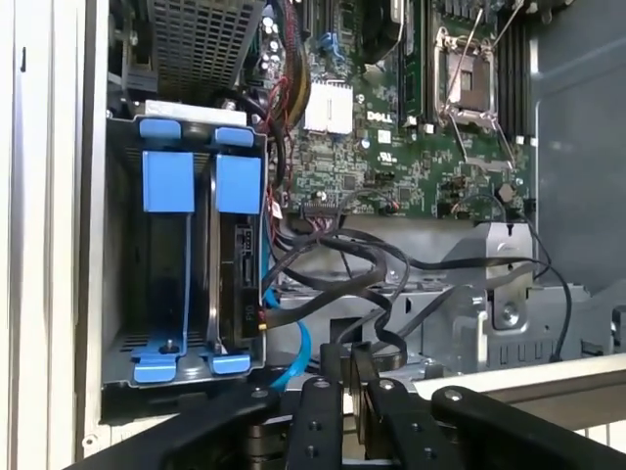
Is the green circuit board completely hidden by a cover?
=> No, it's exposed.
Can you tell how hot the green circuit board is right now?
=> No, I can't tell its temperature from a photo.
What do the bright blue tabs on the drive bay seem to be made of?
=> Plastic, it seems.
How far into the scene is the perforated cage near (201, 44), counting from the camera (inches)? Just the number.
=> 8.4
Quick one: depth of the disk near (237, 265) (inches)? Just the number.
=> 7.2
